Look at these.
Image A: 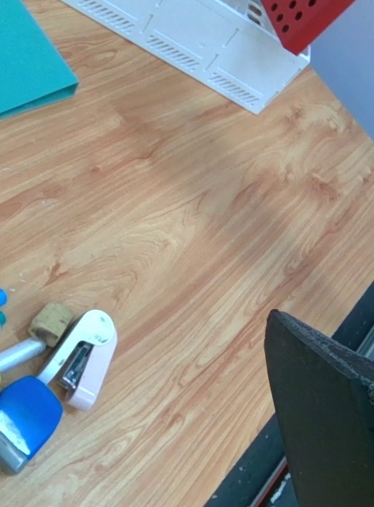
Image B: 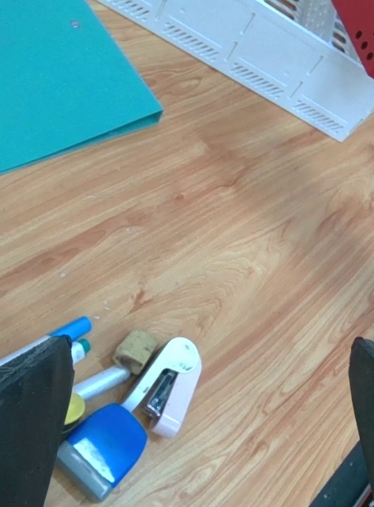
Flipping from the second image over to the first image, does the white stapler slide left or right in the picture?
Left
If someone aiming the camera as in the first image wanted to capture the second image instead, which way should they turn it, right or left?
Left
